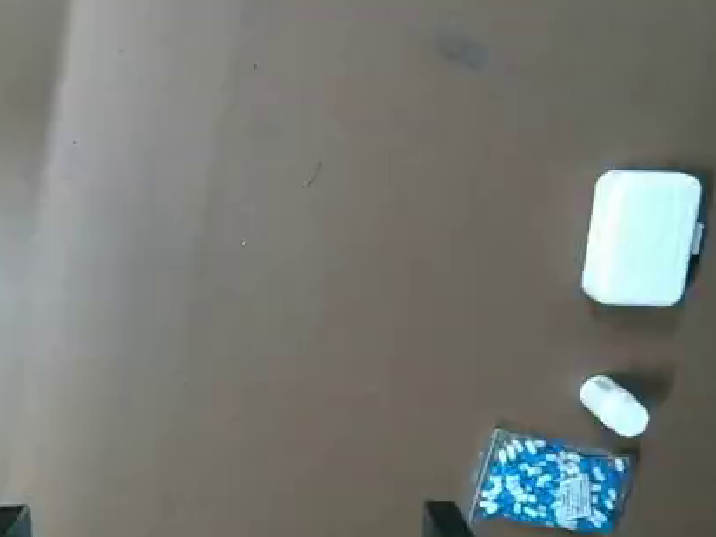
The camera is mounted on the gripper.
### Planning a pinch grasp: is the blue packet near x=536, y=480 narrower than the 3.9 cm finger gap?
no

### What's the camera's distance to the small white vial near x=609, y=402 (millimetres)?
561 mm

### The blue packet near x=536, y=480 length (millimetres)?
139 mm

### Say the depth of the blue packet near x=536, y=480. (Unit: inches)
23.8 in

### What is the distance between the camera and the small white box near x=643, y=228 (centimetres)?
52.5 cm

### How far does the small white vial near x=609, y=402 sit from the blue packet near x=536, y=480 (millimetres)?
101 mm

